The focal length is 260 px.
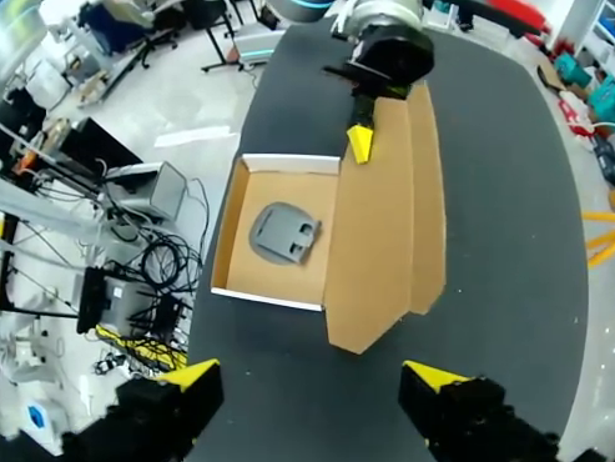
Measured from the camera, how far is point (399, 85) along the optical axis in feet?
0.864

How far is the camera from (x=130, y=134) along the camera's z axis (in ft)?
5.308

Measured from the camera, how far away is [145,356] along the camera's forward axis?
103.0cm

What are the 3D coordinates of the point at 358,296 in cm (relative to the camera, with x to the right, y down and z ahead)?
(4.7, 6.0, 23.2)

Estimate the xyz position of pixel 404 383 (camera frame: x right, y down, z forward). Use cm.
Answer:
(4.2, 6.3, 9.1)

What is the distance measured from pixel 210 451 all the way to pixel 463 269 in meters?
0.468

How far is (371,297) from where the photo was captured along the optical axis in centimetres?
20.9

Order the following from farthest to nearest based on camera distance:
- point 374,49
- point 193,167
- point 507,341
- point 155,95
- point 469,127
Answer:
point 155,95 > point 193,167 > point 469,127 > point 507,341 > point 374,49

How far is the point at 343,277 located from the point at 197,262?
3.099ft

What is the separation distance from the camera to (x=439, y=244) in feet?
0.463

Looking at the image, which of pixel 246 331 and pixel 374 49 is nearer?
pixel 374 49

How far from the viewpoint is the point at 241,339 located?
32.4 centimetres

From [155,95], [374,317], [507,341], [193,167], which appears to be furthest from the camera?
[155,95]

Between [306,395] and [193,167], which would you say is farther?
[193,167]

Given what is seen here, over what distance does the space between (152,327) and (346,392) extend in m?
1.071

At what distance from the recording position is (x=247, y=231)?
0.369m

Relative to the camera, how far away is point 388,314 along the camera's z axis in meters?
0.179

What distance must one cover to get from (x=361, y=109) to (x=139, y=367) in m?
1.462

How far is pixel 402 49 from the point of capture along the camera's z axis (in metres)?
0.205

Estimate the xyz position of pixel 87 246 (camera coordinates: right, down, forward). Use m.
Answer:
(-1.003, 0.030, 0.884)

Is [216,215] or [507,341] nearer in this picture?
[507,341]

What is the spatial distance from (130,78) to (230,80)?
1.527 meters

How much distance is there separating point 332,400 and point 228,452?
186 mm
